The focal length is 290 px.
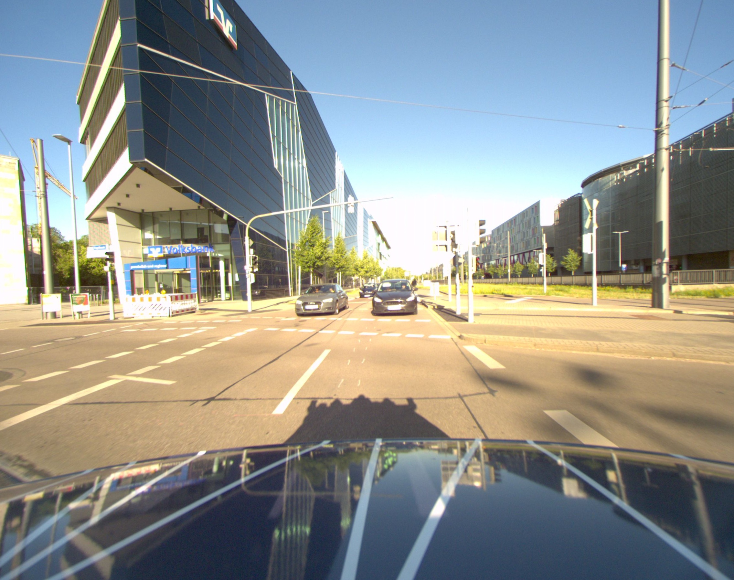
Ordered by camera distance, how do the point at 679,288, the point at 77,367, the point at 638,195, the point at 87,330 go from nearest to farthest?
the point at 77,367 < the point at 87,330 < the point at 679,288 < the point at 638,195

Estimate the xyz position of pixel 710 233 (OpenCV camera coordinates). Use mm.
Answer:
(51158, -8453, 41632)

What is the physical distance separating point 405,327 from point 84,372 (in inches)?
259

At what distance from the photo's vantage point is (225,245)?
2673cm

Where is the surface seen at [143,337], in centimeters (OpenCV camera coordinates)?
(-694, 149, 949)

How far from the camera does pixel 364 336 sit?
8335mm

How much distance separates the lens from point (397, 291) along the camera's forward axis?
11.8 m

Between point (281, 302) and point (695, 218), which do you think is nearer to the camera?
point (281, 302)

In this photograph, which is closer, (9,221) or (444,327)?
(444,327)

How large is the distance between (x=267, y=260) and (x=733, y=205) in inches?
2417

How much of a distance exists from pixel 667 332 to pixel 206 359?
31.7 feet

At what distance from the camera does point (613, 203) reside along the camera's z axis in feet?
204

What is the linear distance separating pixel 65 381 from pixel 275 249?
24.1m

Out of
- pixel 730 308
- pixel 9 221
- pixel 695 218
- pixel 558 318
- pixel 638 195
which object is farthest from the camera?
pixel 638 195

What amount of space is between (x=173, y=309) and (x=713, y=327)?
67.5 feet

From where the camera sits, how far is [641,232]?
5472 centimetres

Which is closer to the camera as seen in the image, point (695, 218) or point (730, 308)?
point (730, 308)

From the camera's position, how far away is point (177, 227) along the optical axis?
2737 cm

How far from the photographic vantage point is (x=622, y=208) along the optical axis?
196 feet

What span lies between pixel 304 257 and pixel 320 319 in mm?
14294

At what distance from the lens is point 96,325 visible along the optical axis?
12785 millimetres

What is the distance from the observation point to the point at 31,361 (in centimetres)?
724

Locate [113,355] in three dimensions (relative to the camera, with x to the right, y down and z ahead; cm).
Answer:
(-604, 157, 729)
